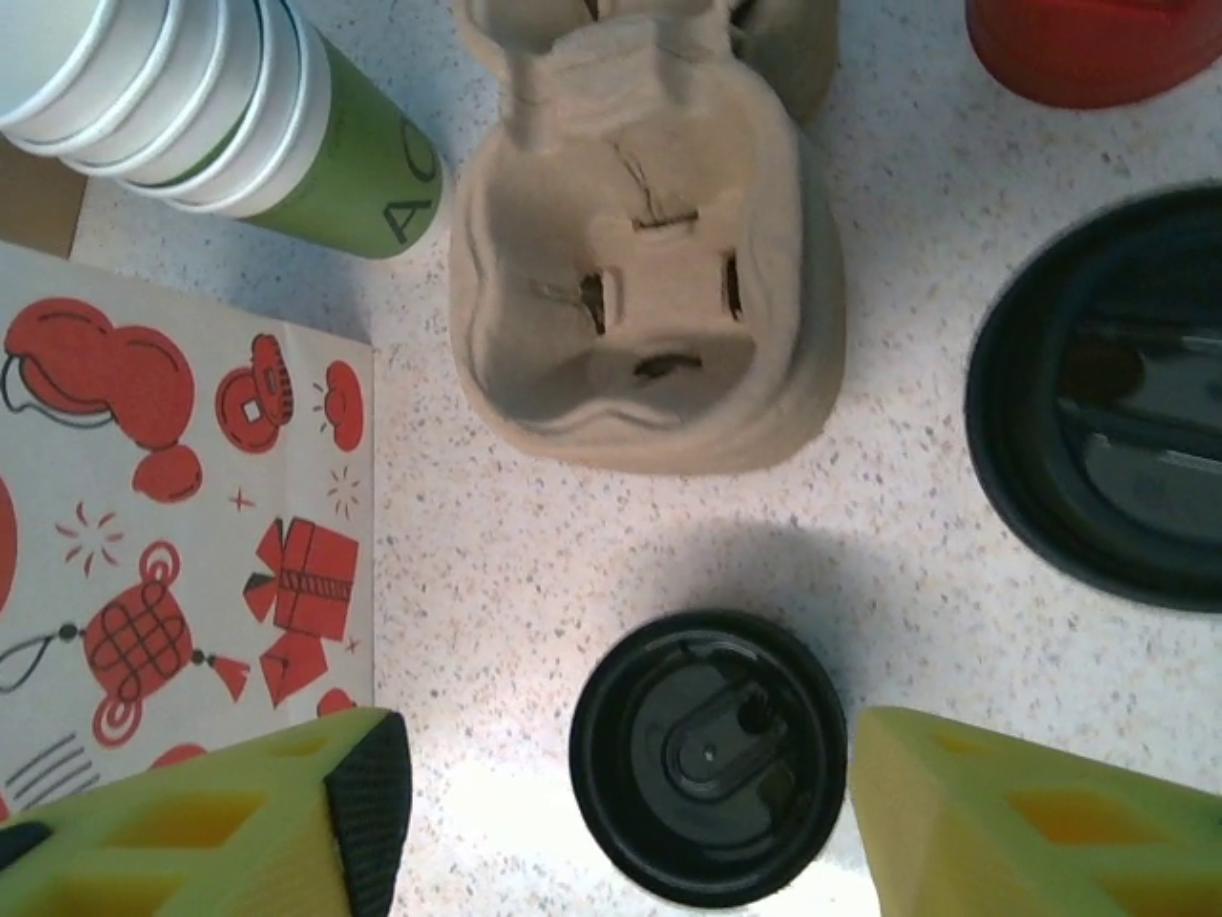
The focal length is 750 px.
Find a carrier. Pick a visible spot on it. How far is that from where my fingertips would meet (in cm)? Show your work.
Where the fingertips would meet: pixel (624, 744), depth ≈ 9.3 cm
Carrier: pixel (650, 287), depth ≈ 24.0 cm
Forward = object depth - fingertip depth = 24.0 - 9.3 = 14.7 cm
Right of the fingertips ≈ 1.0 cm
Down from the fingertips ≈ -9.2 cm
Distance = √(forward² + right² + down²) = √(14.7² + 1.0² + (-9.2)²) = 17.4 cm
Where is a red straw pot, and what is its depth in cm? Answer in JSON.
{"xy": [1089, 39], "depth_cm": 22.2}
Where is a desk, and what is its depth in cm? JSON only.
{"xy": [898, 554], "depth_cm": 27.3}
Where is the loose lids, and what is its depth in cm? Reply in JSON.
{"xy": [707, 755], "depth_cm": 25.1}
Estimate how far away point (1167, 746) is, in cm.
24.0
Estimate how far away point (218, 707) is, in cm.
27.0
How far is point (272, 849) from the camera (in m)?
0.061
